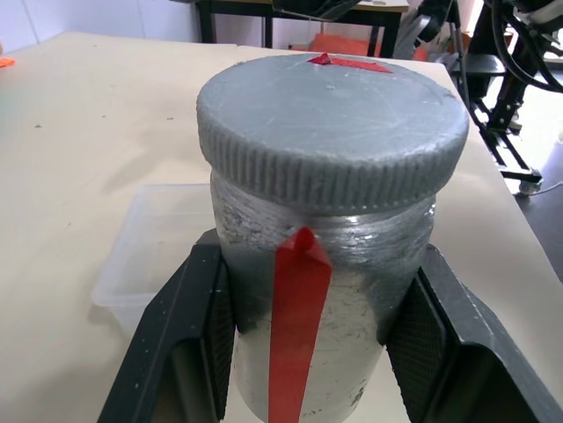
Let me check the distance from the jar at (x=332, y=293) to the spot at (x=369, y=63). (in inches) about 2.2 inches
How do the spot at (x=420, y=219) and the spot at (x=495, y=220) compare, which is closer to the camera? the spot at (x=420, y=219)
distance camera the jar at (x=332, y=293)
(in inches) about 2.4 inches
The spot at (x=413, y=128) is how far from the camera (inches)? about 2.3 inches
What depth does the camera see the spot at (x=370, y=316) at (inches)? about 2.7 inches
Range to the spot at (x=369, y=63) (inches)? about 3.3 inches
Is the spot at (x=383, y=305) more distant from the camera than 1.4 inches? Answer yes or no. yes
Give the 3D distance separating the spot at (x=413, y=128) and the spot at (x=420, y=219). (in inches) about 0.6 inches
